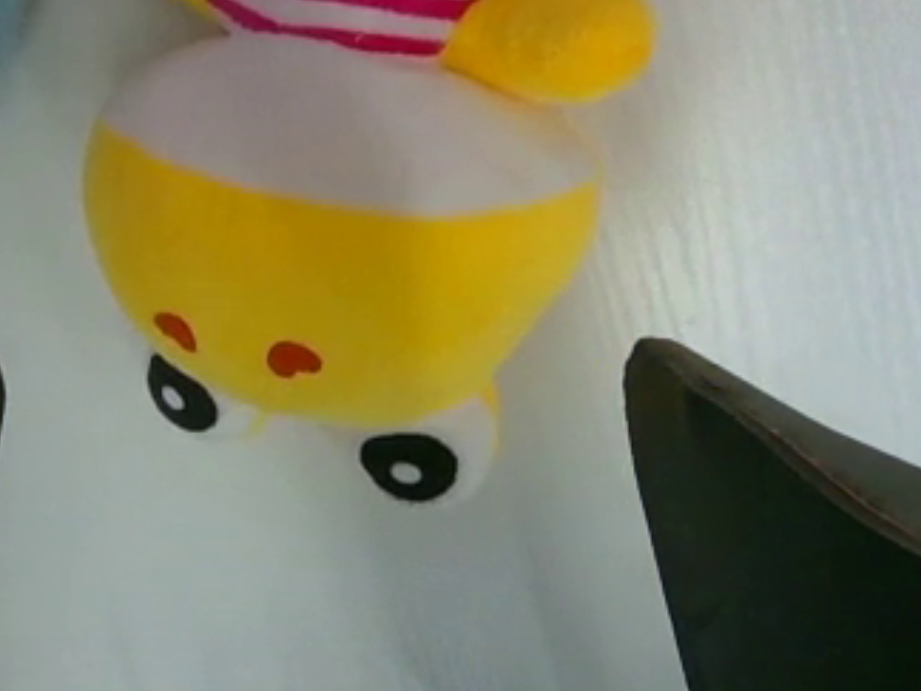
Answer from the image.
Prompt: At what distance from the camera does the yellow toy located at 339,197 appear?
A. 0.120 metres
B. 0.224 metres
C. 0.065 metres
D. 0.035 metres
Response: B

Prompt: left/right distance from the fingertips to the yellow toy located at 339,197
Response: 0.006 metres to the right

